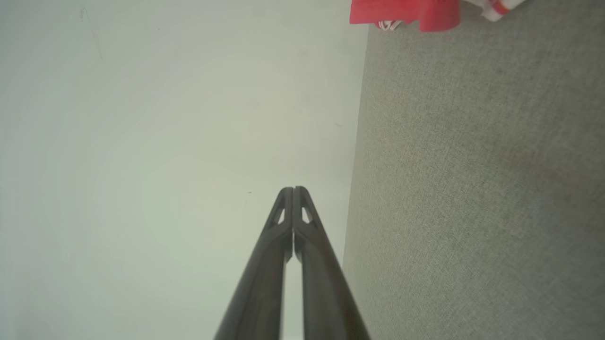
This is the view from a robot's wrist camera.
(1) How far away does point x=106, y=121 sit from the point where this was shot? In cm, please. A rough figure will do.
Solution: 49cm
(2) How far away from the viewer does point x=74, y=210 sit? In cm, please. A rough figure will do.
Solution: 56cm
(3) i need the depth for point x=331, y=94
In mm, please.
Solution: 519mm
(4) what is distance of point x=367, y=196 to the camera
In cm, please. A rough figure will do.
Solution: 39cm
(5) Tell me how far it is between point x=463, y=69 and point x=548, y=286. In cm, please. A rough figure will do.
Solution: 15cm
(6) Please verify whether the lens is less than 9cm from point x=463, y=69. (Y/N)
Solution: N
